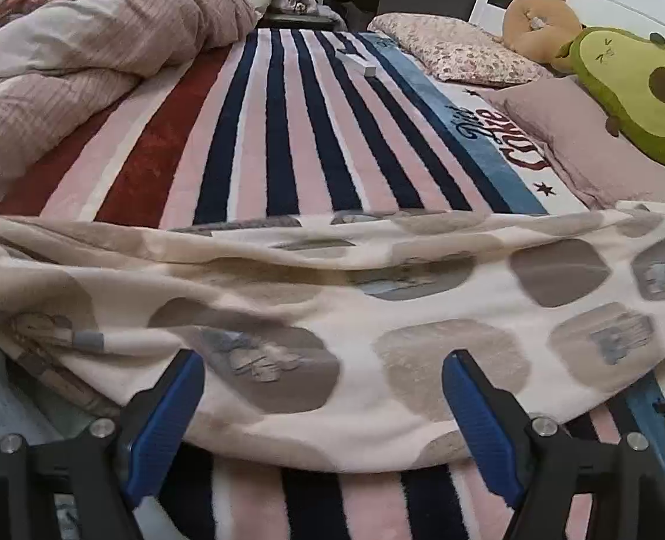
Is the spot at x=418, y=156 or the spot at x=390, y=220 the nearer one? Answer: the spot at x=390, y=220
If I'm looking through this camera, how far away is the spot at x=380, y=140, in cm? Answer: approx. 49.3 cm
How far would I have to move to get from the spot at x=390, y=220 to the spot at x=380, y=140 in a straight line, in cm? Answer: approx. 22.4 cm
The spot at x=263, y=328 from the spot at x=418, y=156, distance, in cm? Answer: approx. 36.0 cm
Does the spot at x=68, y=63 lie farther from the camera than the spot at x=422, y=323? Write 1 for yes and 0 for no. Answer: 1
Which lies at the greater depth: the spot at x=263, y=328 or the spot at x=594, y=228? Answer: the spot at x=594, y=228
